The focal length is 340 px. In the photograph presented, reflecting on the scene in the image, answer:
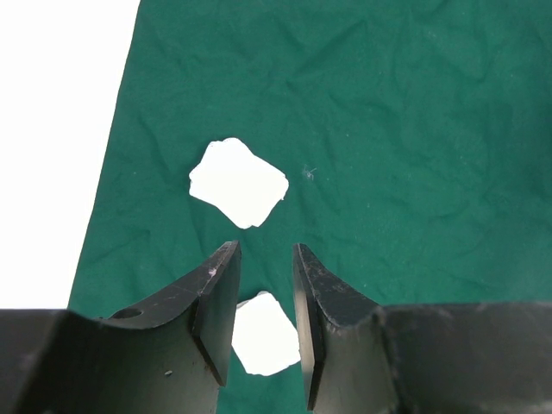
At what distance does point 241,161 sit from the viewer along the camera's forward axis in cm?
26.9

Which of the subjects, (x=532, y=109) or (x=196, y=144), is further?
(x=532, y=109)

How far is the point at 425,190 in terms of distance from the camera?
0.314 metres

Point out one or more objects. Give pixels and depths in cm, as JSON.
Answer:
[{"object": "drape", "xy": [414, 129], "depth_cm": 29.8}]

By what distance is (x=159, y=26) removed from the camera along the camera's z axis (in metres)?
0.237

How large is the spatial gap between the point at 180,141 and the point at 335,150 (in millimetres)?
127

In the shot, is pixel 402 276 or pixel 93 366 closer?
pixel 93 366

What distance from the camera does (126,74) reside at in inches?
9.45

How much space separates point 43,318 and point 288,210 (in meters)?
0.259

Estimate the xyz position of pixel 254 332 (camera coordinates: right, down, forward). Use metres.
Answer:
(-0.022, 0.108, 0.301)

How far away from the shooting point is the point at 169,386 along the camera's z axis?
61 mm

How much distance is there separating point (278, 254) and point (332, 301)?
21.6cm

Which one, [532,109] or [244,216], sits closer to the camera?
[244,216]

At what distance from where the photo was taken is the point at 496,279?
35.7cm

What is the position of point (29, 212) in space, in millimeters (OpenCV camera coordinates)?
(-185, 1, 248)

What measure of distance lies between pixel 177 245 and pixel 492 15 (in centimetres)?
33.3

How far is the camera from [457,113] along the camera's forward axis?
0.997 ft

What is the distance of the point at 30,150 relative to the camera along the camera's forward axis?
0.239m
